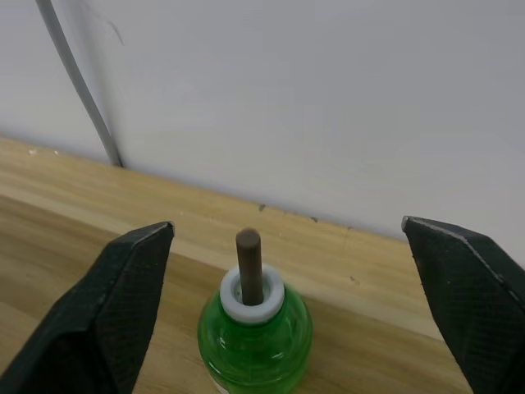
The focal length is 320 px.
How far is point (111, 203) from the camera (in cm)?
21.7
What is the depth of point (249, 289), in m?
0.099
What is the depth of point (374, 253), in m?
0.184
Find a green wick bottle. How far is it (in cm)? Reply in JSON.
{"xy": [255, 328], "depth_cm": 10.3}
